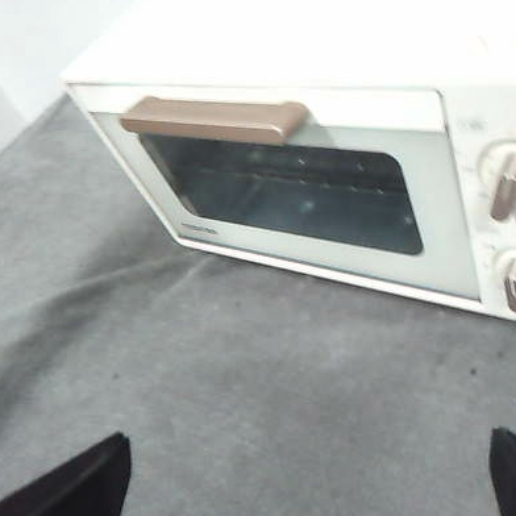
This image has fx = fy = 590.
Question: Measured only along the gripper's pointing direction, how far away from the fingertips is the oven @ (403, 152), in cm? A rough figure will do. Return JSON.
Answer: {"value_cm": 23}

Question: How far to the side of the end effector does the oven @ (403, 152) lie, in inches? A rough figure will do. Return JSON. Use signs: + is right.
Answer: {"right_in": 2}

